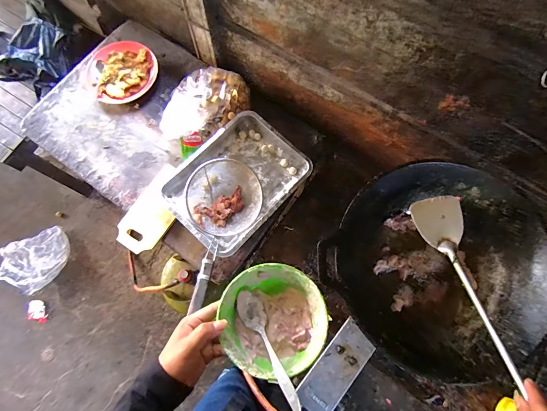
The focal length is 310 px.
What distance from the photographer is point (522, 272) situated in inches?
23.80

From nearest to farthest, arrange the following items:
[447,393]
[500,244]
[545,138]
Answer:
[545,138], [500,244], [447,393]

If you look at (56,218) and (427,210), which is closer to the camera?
(427,210)

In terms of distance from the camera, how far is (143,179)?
851mm

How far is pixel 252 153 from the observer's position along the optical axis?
858 millimetres

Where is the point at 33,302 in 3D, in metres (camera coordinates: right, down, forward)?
(-1.010, 0.408, 1.267)

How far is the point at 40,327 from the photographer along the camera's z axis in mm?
1259

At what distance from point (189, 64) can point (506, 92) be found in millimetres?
809

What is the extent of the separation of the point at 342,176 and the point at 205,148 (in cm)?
37.3

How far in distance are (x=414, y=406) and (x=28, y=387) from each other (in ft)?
4.99

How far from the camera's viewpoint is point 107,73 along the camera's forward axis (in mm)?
887

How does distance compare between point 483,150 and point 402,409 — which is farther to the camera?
point 402,409

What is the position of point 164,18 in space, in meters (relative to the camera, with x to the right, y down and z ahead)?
(-0.356, -0.604, 0.993)

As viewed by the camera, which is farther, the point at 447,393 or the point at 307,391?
the point at 447,393

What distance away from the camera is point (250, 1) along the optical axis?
2.250ft

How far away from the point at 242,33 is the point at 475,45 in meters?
0.53

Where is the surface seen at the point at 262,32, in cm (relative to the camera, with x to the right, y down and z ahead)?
(-3.0, -42.1, 75.9)

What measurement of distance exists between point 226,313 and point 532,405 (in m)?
0.37

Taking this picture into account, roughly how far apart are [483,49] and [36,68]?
4.072 feet

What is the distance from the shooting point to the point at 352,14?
1.896 ft

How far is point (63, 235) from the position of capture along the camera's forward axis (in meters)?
1.36

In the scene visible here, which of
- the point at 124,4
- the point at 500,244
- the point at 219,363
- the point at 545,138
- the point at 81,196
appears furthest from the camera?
the point at 81,196

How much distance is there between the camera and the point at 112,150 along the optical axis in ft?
2.85
